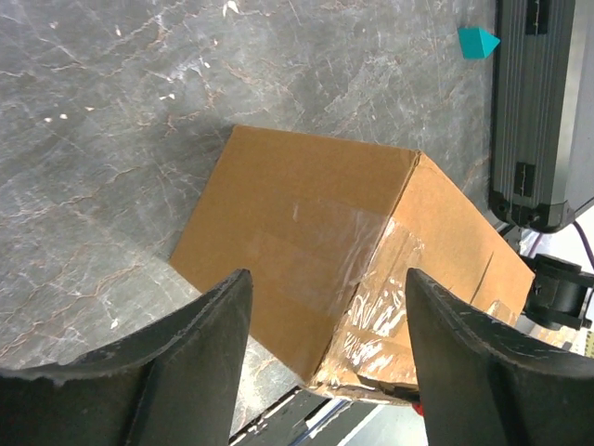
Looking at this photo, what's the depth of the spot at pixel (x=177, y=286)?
The spot at pixel (x=177, y=286) lies at roughly 29.4 centimetres from the camera.
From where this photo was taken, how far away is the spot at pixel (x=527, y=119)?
From the lens, the spot at pixel (x=527, y=119) is about 45.2 centimetres away.
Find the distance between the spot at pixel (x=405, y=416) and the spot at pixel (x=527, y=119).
The actual distance between the spot at pixel (x=405, y=416) and the spot at pixel (x=527, y=119) is close to 42.3 centimetres.
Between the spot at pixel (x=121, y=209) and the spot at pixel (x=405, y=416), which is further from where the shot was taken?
Of the spot at pixel (x=405, y=416) and the spot at pixel (x=121, y=209), the more distant from the viewpoint is the spot at pixel (x=405, y=416).
